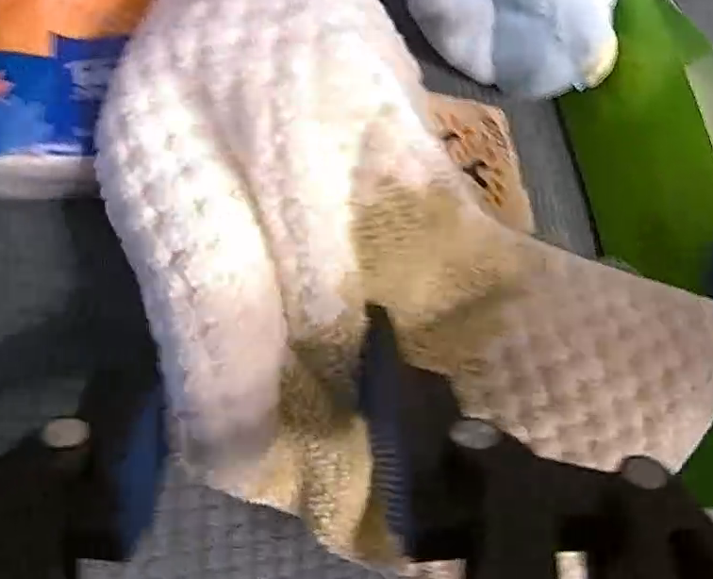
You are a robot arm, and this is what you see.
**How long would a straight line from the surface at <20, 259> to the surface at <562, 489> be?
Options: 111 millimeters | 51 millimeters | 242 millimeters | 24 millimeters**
111 millimeters

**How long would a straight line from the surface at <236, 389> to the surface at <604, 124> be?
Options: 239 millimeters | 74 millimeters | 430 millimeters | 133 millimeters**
239 millimeters

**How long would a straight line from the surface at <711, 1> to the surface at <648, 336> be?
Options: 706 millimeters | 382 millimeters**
706 millimeters

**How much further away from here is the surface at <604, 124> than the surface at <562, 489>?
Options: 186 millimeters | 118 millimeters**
186 millimeters

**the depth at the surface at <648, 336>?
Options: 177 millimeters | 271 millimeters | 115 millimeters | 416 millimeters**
115 millimeters

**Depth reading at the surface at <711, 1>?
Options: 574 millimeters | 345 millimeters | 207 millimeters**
574 millimeters

